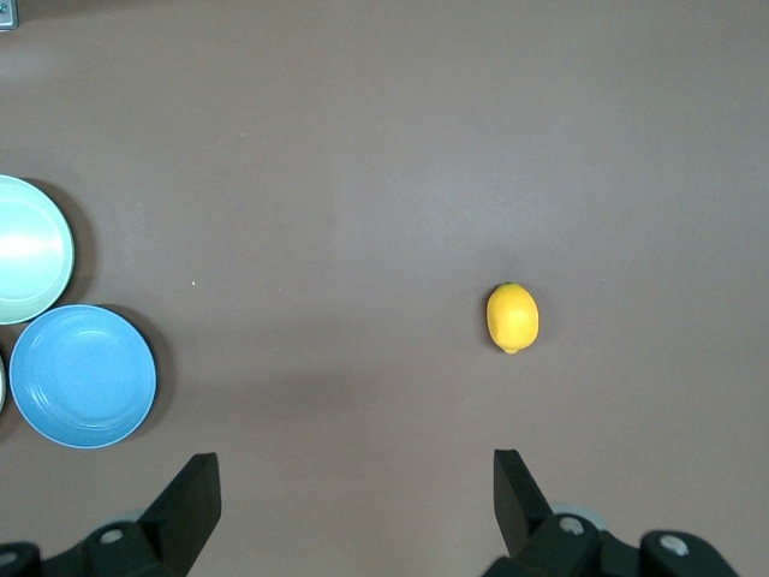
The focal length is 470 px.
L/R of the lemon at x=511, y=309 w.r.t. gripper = Right
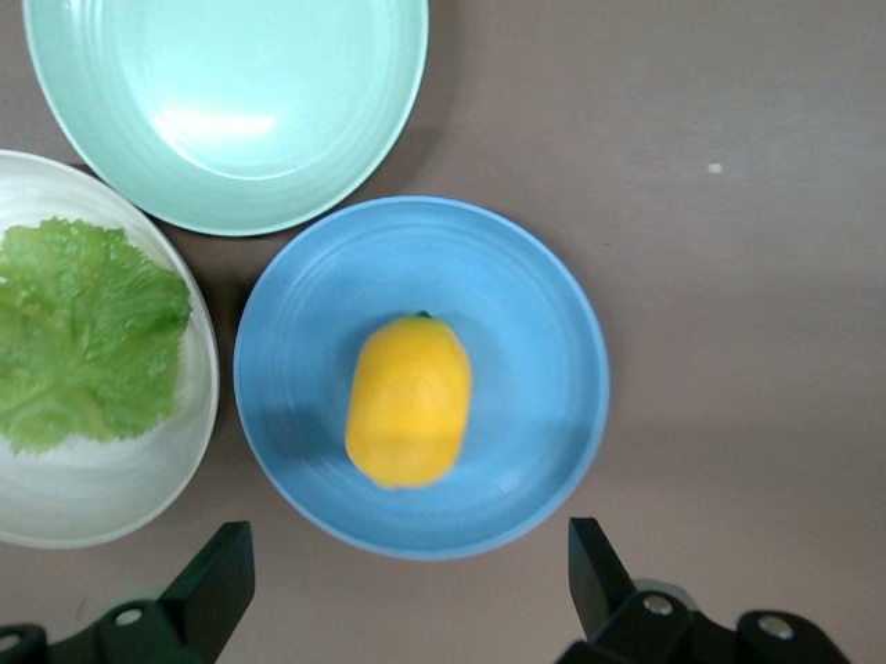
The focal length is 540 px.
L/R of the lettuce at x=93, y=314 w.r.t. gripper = Left
